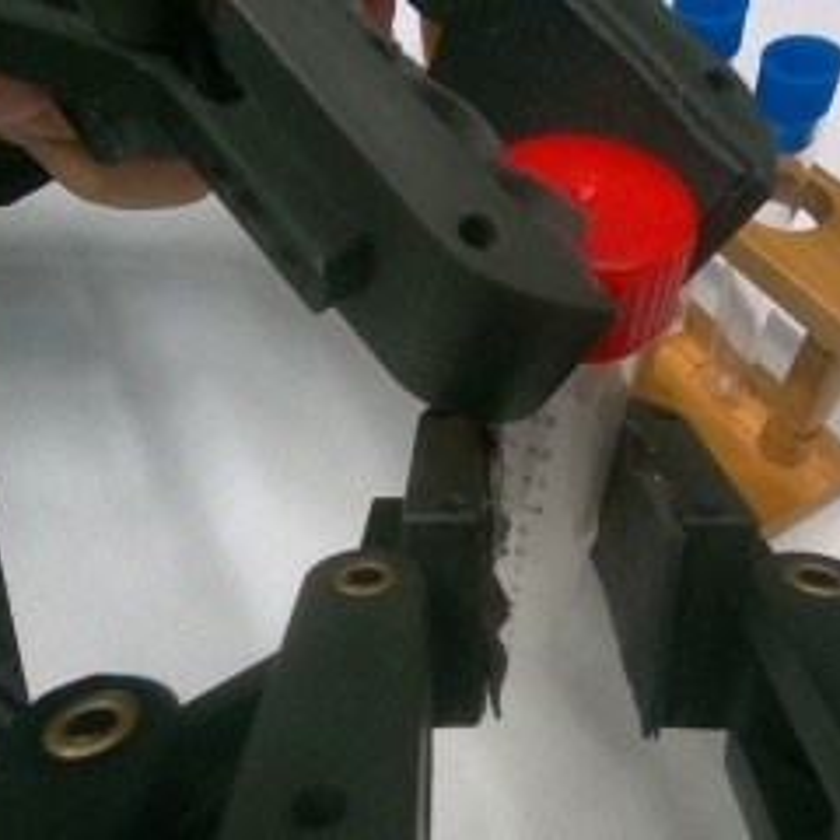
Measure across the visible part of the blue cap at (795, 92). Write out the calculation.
Physical size ≈ 1.5 cm
Endpoints: (760, 80), (829, 105)
Apparent size = sqrt((829 - 760)^2 + (105 - 80)^2) = 73 px
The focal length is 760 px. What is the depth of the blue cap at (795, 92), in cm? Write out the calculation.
Depth = focal length * physical size / apparent size = 760 * 1.5 / 73 = 15.6 cm
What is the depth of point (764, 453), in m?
0.221
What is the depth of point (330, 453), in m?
0.246
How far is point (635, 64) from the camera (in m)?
0.073
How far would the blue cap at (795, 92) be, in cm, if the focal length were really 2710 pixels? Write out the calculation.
Depth = focal length * physical size / apparent size = 2710 * 1.5 / 73 = 55.7 cm
